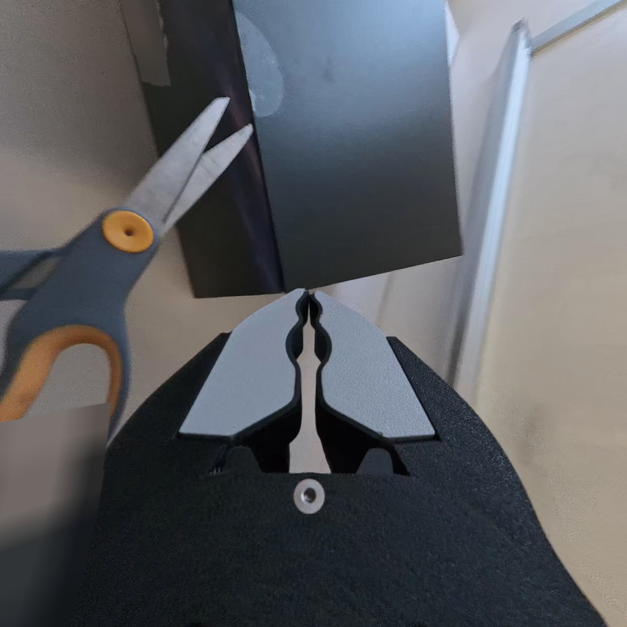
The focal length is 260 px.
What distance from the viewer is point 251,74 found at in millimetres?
148

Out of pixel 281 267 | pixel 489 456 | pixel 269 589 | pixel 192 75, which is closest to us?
pixel 269 589

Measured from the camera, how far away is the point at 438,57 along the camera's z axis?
10.90 inches

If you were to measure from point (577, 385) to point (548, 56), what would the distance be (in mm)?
661

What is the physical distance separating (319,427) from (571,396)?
397mm

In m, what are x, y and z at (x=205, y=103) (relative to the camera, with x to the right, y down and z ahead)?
(-0.075, -0.145, 0.182)

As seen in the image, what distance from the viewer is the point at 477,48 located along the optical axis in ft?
2.257

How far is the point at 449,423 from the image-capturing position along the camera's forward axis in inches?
2.64

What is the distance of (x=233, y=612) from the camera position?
36mm

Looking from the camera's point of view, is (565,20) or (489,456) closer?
(489,456)

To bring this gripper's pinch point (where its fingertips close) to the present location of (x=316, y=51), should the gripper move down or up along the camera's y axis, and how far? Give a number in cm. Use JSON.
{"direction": "up", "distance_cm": 16.6}

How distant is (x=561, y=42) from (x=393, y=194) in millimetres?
667

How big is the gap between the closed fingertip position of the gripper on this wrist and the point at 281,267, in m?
0.034

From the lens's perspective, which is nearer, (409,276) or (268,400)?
(268,400)

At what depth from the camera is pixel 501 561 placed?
0.042 meters

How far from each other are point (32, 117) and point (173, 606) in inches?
14.98

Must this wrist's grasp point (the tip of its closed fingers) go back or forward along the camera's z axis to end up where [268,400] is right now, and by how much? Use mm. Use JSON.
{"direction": "back", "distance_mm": 72}

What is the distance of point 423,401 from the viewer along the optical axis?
0.072 metres

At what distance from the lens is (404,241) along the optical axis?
0.805 ft

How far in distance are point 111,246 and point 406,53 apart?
30.3 centimetres

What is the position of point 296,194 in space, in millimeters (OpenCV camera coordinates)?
(-11, -76, 169)

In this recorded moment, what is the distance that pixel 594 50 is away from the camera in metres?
0.467

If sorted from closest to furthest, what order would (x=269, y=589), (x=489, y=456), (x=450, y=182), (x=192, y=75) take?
1. (x=269, y=589)
2. (x=489, y=456)
3. (x=192, y=75)
4. (x=450, y=182)

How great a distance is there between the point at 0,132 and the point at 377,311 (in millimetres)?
551

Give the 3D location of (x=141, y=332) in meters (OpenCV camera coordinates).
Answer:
(-0.194, 0.022, 0.297)

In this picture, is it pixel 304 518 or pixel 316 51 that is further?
pixel 316 51

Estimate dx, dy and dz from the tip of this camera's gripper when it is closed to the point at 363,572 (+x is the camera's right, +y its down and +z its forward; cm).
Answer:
(1.0, 5.0, -10.3)
